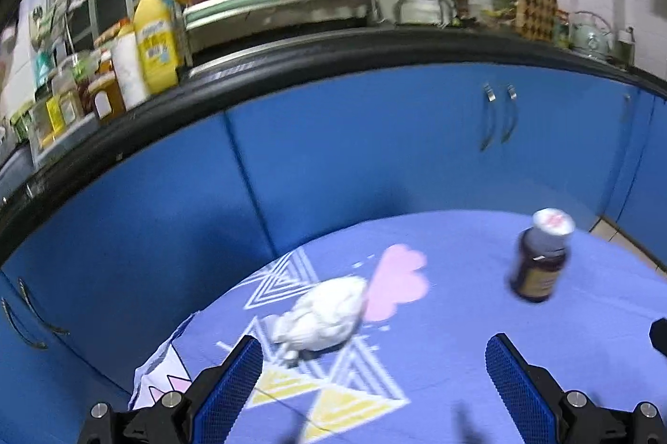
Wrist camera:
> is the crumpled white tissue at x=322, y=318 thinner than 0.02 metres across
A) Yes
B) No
B)
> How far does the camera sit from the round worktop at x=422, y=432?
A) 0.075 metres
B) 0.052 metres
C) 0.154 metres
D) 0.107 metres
C)
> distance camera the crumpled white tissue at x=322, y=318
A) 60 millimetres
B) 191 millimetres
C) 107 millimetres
B)
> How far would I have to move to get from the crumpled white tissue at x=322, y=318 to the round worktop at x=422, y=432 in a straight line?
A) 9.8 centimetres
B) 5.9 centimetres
A)
